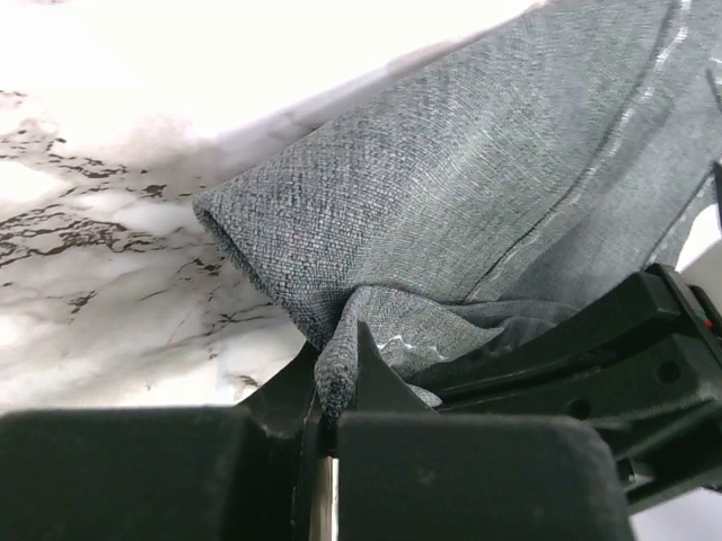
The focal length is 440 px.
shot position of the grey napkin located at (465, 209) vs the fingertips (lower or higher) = higher
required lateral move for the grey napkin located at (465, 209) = right
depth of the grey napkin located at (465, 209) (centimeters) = 16.4
